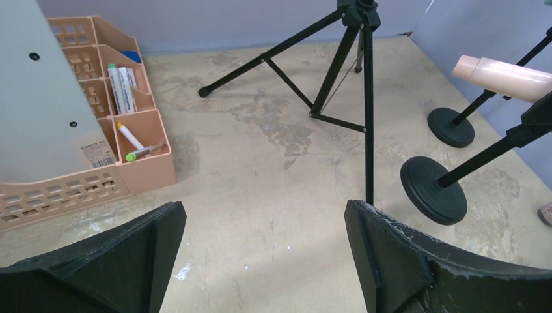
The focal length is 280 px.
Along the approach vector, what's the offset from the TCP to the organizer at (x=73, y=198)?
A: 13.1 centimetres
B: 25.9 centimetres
A
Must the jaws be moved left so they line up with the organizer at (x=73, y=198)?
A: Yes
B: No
A
